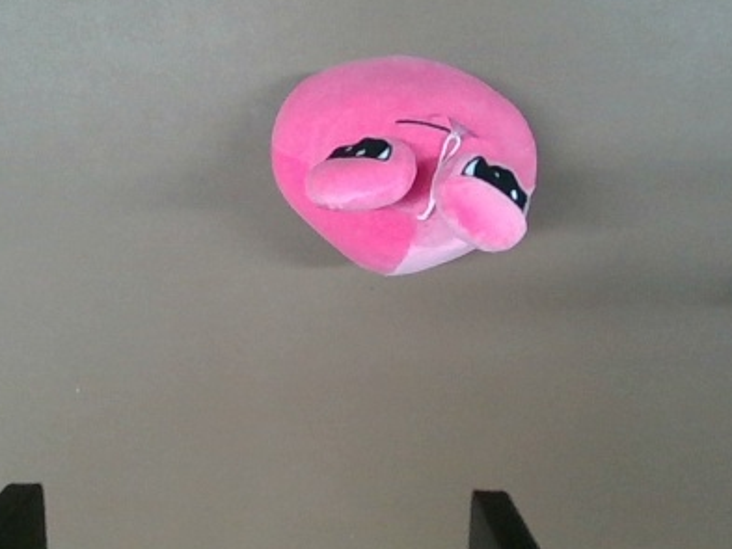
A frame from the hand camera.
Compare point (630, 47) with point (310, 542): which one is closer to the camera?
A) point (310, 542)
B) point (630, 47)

B)

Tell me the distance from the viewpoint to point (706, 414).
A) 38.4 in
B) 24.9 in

B)

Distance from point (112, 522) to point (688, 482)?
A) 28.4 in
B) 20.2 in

B)

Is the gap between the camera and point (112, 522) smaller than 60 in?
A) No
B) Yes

B)

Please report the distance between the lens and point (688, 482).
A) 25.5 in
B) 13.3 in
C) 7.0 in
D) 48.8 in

A)

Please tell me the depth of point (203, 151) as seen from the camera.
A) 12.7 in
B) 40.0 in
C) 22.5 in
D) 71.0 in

C)

